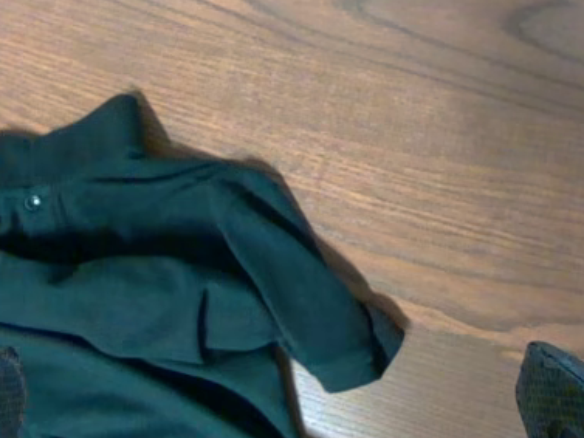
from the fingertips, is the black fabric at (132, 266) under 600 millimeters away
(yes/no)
yes
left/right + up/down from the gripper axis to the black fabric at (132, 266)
101 millimeters left, 128 millimeters down
